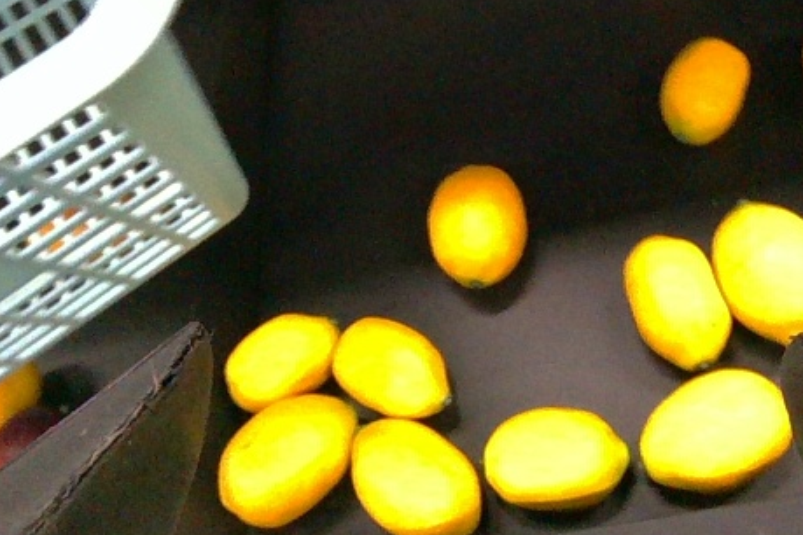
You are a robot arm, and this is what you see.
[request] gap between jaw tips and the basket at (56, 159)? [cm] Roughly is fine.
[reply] 15 cm
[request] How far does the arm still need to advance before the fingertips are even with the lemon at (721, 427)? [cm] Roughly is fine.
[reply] 15 cm
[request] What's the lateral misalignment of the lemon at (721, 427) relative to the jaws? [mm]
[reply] 123 mm right
